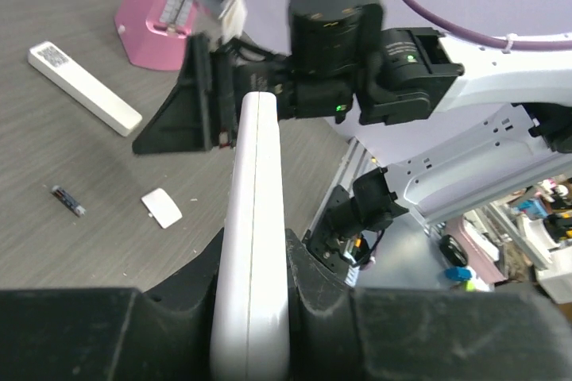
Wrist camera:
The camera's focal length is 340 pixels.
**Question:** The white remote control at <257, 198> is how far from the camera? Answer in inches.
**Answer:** approximately 4 in

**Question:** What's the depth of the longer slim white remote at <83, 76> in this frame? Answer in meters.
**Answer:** approximately 0.44 m

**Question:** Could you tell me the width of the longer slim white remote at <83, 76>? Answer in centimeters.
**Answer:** approximately 4 cm

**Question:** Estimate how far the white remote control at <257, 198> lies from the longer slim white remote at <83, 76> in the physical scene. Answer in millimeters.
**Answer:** approximately 442 mm

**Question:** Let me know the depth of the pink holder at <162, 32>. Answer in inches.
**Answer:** approximately 20 in

